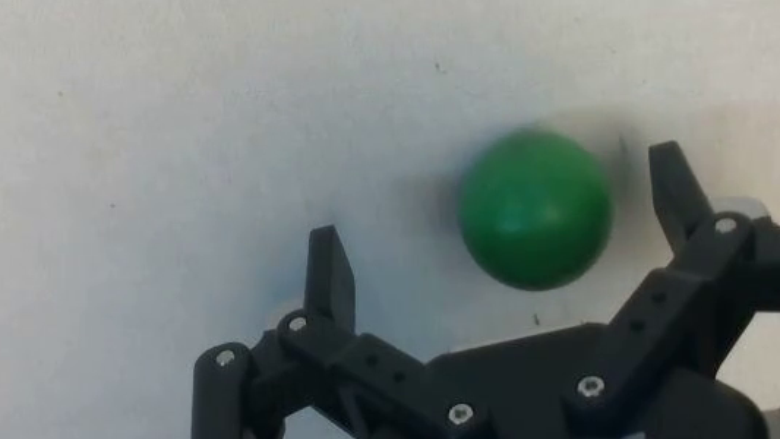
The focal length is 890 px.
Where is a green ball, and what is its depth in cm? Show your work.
Position in the image: (536, 207)
Edges: (535, 130), (535, 289)
Size in the image = 289 − 130 = 159 px
Physical size ≈ 4.3 cm
Depth = focal length × physical size / size in the image = 890 × 4.3 / 159 = 24.1 cm
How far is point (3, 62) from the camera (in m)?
0.256
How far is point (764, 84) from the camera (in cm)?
24.3
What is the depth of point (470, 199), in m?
0.242
